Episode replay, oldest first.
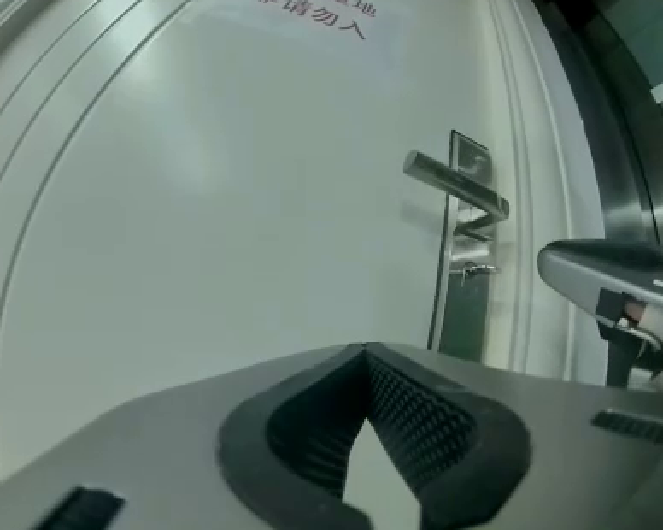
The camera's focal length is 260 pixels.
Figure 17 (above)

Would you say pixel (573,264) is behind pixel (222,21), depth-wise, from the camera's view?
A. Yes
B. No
B.
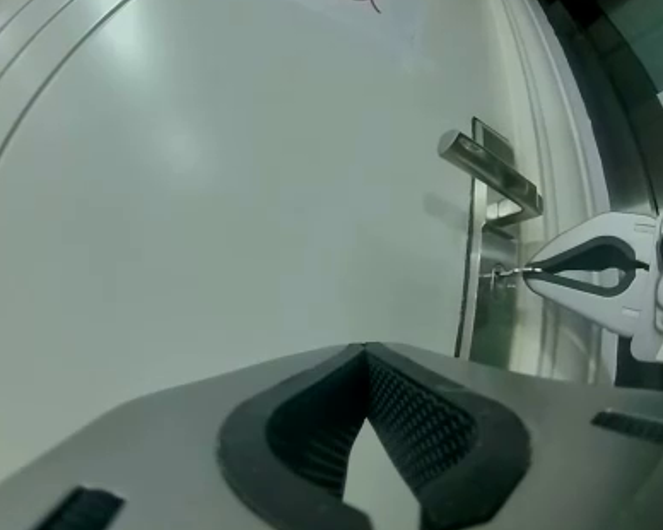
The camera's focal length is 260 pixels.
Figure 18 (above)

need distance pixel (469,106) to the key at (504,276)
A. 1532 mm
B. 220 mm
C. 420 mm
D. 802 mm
B.
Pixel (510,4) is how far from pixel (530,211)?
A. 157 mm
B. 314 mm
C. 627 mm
C.
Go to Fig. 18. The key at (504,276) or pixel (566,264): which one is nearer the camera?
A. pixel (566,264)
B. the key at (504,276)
A.
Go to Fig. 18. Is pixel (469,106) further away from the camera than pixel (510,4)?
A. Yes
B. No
B.
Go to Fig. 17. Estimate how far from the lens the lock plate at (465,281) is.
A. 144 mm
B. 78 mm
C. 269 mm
C.
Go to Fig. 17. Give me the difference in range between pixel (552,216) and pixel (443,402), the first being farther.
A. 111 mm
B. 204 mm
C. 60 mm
B.
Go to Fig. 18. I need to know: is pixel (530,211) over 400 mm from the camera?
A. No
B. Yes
A.
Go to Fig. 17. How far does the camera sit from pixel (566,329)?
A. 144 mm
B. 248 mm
B.
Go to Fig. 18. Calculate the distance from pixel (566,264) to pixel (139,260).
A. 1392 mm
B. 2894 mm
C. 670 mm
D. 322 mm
D.
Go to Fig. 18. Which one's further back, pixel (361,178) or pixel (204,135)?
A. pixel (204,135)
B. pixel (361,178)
B.
